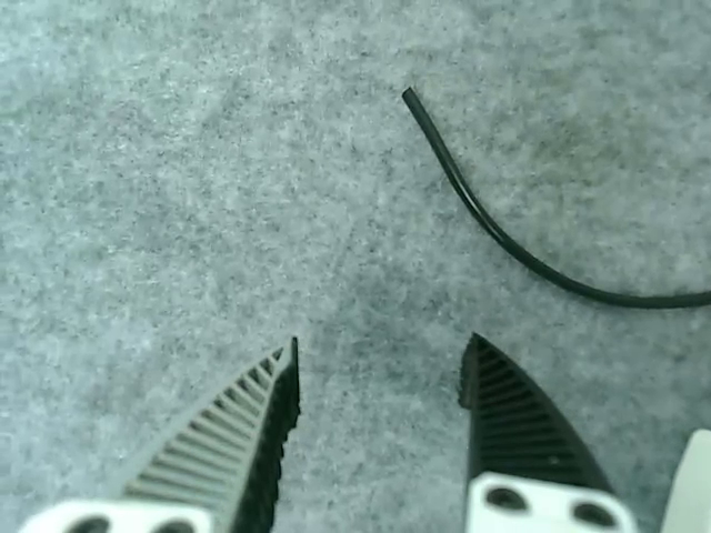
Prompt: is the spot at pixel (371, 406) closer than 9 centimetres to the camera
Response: no

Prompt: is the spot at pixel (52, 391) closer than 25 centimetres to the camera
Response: yes

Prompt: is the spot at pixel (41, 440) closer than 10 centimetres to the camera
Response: no

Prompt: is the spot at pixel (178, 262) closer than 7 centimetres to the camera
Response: no

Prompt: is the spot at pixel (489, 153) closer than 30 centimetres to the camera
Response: yes

